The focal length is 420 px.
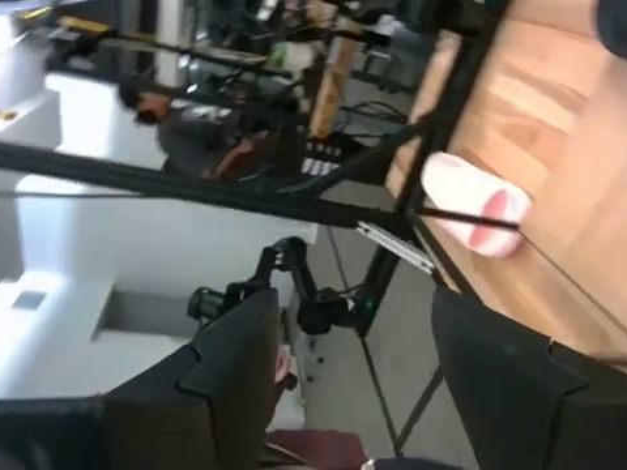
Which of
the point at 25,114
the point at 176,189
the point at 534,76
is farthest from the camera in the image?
the point at 25,114

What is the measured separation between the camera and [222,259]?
4.468m

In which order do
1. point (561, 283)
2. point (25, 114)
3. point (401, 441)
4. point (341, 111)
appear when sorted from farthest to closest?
point (25, 114), point (401, 441), point (341, 111), point (561, 283)

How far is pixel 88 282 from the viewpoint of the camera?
4.523m

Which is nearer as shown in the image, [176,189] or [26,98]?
[176,189]

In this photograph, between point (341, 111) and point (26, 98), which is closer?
point (341, 111)

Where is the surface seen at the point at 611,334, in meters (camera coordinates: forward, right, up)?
(0.373, 0.269, -0.090)

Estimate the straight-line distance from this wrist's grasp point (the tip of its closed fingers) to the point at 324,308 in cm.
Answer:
78.3

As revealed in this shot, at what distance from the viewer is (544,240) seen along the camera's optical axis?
0.454 m

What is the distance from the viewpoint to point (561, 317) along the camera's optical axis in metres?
0.440

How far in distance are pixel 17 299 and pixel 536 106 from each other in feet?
16.008

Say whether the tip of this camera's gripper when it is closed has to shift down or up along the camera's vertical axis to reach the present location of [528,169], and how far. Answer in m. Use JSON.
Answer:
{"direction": "up", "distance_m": 0.099}

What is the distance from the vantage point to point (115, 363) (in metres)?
3.880

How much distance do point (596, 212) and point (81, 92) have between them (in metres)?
4.085

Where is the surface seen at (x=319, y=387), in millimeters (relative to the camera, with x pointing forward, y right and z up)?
(3740, 53, -1334)

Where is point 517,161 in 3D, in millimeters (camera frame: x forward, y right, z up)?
(539, 264, 96)

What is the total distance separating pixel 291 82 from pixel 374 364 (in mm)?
1831

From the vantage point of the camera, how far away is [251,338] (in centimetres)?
7.7

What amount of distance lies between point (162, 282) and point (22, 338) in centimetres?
129.7

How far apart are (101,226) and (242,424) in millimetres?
4611

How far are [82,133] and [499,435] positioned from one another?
4.319 metres

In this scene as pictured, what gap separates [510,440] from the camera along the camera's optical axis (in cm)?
7.1

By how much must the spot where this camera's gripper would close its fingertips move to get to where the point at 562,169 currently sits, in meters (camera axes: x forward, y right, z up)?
(0.314, 0.240, 0.085)

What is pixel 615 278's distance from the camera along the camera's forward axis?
36.3 cm

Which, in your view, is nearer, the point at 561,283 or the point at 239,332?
the point at 239,332

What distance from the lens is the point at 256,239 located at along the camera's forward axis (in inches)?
172.93

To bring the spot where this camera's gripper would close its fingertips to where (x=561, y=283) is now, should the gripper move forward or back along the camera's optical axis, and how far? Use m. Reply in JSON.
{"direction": "forward", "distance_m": 0.334}
